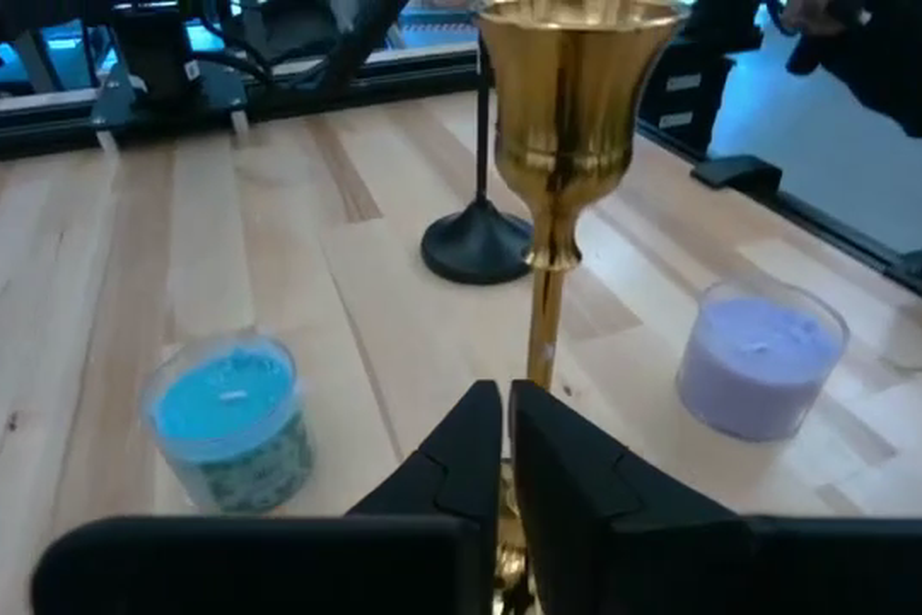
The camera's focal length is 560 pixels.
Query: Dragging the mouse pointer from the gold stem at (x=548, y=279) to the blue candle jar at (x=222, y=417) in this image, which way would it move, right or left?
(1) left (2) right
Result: 1
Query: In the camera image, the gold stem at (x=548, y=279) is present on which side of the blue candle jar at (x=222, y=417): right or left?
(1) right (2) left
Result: 1
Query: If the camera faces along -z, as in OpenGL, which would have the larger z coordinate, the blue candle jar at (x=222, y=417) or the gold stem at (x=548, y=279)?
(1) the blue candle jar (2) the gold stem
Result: 2
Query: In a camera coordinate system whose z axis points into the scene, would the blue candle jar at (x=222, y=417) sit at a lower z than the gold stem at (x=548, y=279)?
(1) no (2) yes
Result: 1
